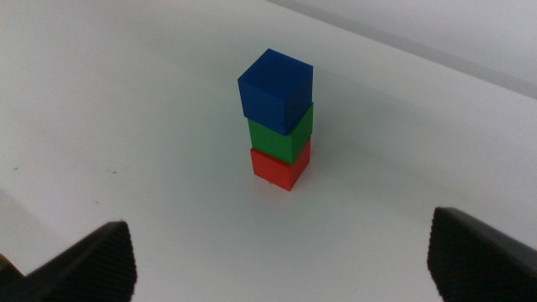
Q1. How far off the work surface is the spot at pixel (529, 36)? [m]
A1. 0.041m

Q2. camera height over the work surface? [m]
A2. 0.388m

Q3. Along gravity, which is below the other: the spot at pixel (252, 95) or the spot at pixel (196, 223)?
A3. The spot at pixel (196, 223)

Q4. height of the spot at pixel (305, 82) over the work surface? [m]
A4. 0.140m

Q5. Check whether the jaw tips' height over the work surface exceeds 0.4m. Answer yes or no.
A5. No

